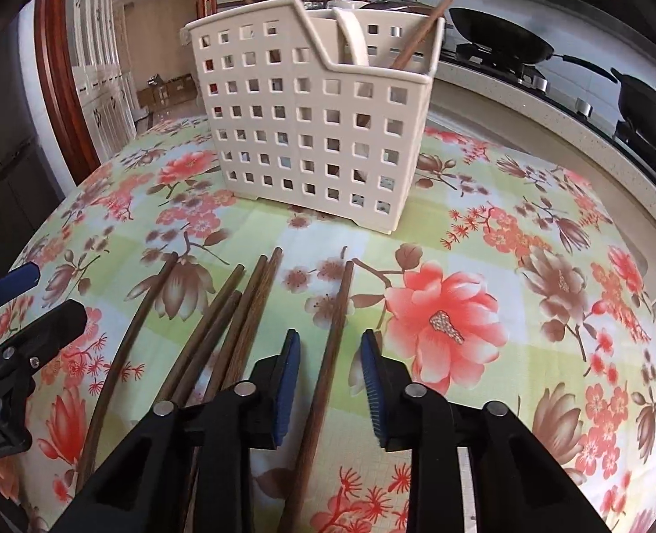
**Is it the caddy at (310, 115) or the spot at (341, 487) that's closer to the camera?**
The spot at (341, 487).

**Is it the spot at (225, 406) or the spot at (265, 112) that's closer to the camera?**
The spot at (225, 406).

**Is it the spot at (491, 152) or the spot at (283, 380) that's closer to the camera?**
The spot at (283, 380).

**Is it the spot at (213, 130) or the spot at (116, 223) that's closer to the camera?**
The spot at (213, 130).

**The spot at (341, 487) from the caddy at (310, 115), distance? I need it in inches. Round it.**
7 inches.

